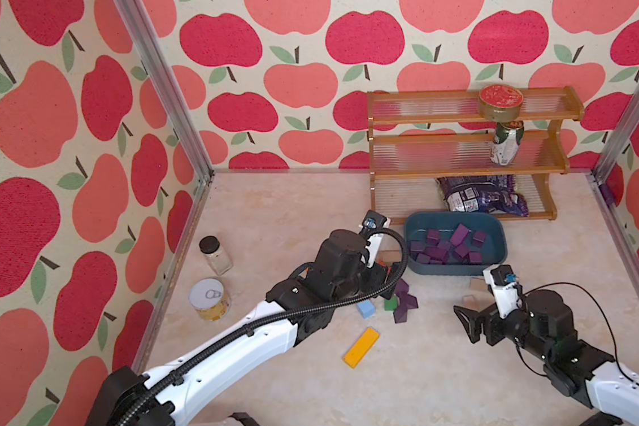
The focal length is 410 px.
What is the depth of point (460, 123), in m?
1.158
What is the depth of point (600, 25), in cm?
94.4
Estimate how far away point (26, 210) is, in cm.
63.8
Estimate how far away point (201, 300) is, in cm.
90.4
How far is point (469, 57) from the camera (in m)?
1.018
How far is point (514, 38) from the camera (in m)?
0.978
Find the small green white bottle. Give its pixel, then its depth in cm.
(507, 138), 96.0 cm
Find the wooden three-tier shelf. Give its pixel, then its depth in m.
(431, 152), 1.211 m
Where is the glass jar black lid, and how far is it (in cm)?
(211, 246), 94.4 cm
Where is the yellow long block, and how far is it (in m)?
(366, 340), 0.903 m
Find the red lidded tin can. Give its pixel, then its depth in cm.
(503, 103), 90.5 cm
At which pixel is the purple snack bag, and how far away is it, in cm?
(461, 194), 108.6 cm
